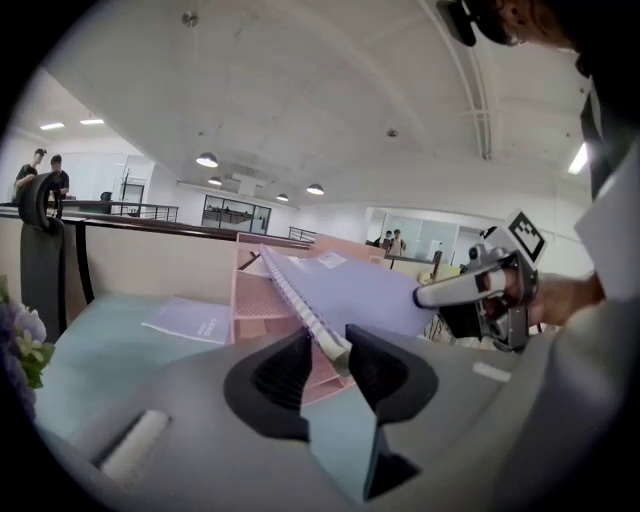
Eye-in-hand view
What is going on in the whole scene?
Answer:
In a large white room with ceiling lamps, a gripper is holding a purple notebook or folder by a pink container on a light blue surface. A person on the right has a hand on a device with a black and white marker. Other people stand in the background behind a low partition, and purple flowers are at the left edge.
is the point seen at (318, 325) closer than 7.6 centimeters to the camera
(yes/no)
Answer:
No.
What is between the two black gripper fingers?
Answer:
The edge of a purple notebook or folder.
camera to the spot at pixel (435, 194) distance pls
Answer:
285 centimeters.
Depth to the organizer seen at (255, 300), please.
Answer:
16 centimeters.
distance camera the spot at pixel (319, 229)
Answer:
584 centimeters.
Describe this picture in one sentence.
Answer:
A gripper with black fingers holds the edge of a purple notebook or folder in front of a pink container on a table, while a person's hand with another device is on the right.
